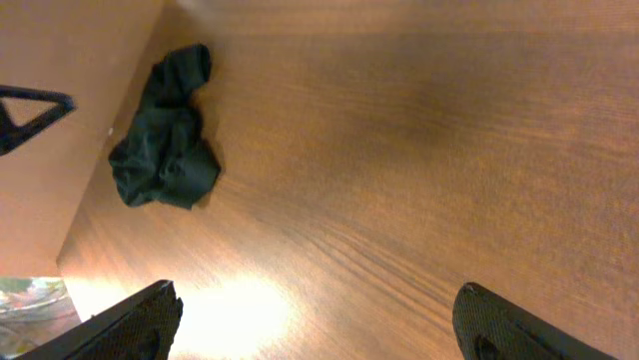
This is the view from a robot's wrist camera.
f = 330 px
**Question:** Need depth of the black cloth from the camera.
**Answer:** 55.1 centimeters

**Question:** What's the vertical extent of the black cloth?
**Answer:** 7.1 centimeters

